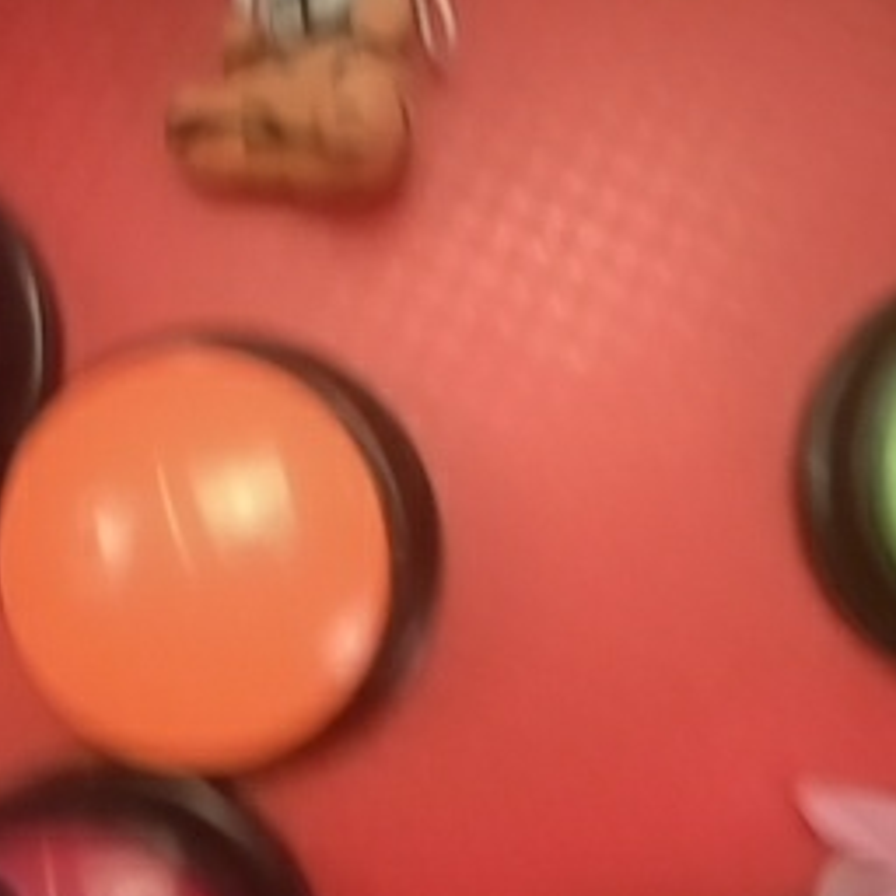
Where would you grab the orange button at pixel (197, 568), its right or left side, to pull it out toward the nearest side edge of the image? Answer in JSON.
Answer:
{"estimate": "left"}
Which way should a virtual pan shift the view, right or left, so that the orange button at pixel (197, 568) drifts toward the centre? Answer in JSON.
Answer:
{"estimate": "left"}
